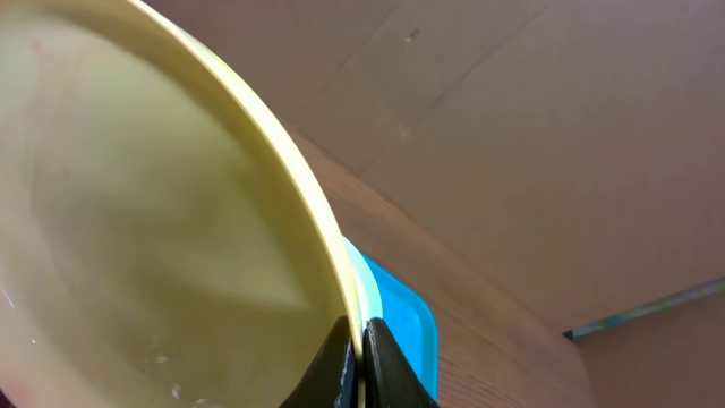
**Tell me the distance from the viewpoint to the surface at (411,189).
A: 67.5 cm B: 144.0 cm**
A: 67.5 cm

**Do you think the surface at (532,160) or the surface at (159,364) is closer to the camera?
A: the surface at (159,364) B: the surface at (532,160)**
A: the surface at (159,364)

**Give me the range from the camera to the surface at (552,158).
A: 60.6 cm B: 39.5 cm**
A: 60.6 cm

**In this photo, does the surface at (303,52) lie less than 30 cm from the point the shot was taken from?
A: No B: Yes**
A: No

